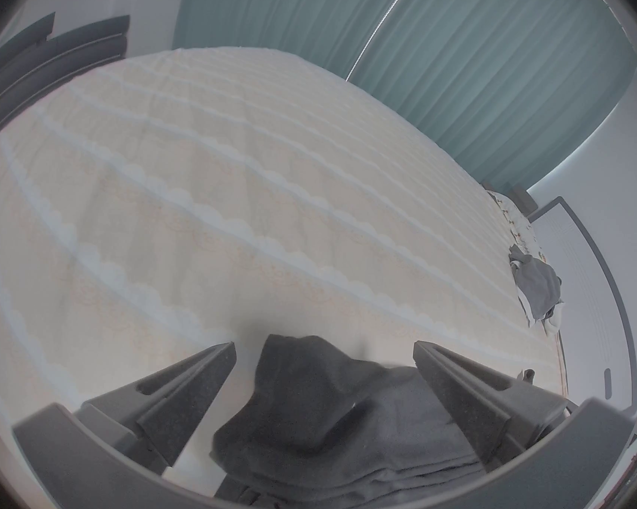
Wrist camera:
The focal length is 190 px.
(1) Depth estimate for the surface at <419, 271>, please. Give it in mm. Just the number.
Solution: 219
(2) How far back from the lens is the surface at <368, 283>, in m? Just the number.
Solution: 0.176
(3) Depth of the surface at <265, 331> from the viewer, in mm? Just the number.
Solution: 120
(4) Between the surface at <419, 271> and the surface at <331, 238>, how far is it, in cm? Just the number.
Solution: 12.2
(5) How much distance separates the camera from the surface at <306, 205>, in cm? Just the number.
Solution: 19.2
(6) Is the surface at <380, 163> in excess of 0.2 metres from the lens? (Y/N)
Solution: Y
